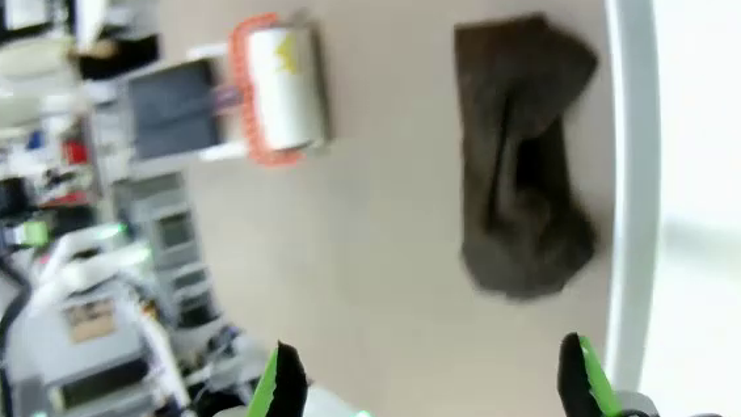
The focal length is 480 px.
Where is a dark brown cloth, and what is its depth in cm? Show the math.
Location: (523, 202)
Opposite edges: (523, 16), (534, 298)
Span in the image = √((534 − 523)² + (298 − 16)²) = 282 px
Actual span ≈ 16.6 cm
Distance = focal length × actual span ÷ span in the image = 480 × 16.6 ÷ 282 = 28.3 cm
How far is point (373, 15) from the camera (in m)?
0.351
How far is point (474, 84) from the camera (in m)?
0.253
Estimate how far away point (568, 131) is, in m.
0.263
